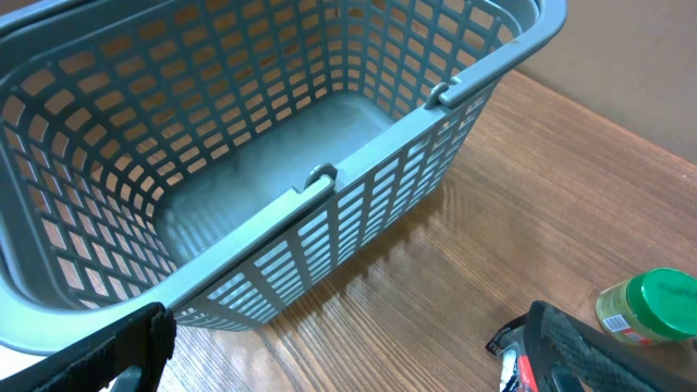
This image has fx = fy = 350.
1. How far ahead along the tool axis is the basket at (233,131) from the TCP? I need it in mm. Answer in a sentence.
Along where the gripper points, the separation between its tips and the basket at (233,131) is 406 millimeters.
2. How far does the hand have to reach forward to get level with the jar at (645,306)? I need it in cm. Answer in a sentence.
The approach depth from the fingertips to the jar at (645,306) is about 19.2 centimeters.
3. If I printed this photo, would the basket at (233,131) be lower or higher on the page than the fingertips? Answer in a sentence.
The basket at (233,131) is higher in the photo.
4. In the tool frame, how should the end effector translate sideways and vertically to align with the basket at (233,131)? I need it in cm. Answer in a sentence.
The sideways and vertical offset from the gripper's axis to the basket at (233,131) is 16.0 centimeters to the left and 6.0 centimeters down.
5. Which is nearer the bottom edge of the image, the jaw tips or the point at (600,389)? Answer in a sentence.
The point at (600,389) is closer to the bottom edge than the jaw tips.
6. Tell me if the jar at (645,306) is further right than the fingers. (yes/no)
yes
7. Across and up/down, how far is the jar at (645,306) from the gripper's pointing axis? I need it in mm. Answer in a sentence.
The alignment correction needed for the jar at (645,306) in the end effector's frame is 293 millimeters to the right and 177 millimeters down.
